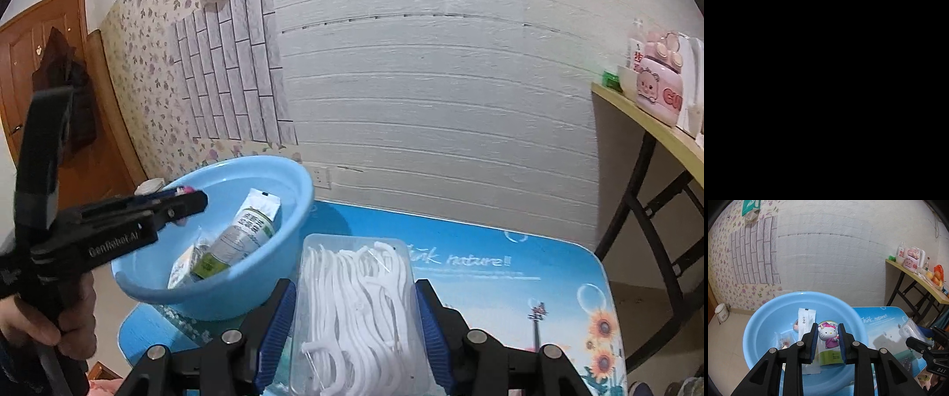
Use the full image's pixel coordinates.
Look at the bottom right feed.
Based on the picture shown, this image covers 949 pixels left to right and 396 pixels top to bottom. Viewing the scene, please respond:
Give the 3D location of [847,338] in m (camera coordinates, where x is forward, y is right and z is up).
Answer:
(0.087, 0.019, -0.036)

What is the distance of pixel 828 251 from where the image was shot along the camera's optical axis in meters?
0.603

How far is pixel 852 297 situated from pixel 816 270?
431 millimetres

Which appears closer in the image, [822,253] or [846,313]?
[846,313]

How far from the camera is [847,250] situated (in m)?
0.601

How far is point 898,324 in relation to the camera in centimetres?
31.1

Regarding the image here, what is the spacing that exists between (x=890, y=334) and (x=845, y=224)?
2.294 feet

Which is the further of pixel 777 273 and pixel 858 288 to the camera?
pixel 858 288

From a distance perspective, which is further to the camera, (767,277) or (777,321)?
(767,277)

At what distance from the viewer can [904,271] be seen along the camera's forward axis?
447 millimetres

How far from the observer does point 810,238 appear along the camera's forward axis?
0.531 m

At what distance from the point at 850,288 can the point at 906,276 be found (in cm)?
57.8

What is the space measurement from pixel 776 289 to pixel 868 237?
90.5 cm

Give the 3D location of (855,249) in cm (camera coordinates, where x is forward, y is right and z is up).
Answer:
(59.4, 20.5, 39.8)

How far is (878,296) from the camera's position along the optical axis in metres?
0.883

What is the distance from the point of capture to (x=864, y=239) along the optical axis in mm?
540

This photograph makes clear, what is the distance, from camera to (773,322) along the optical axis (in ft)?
0.714
